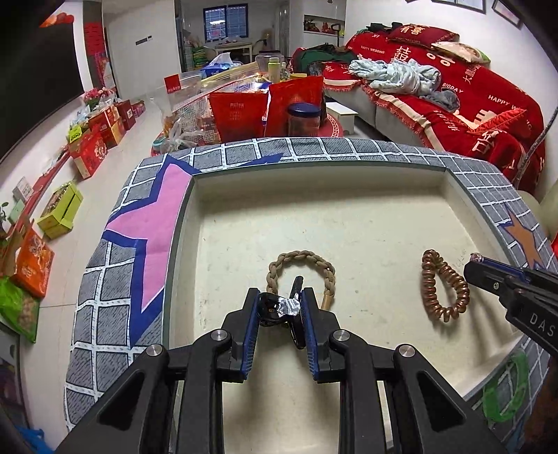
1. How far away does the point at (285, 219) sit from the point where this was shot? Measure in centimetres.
Approx. 18.3 cm.
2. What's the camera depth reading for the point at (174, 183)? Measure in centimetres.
Approx. 22.1 cm.
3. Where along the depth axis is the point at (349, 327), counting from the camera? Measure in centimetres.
Approx. 12.7 cm.
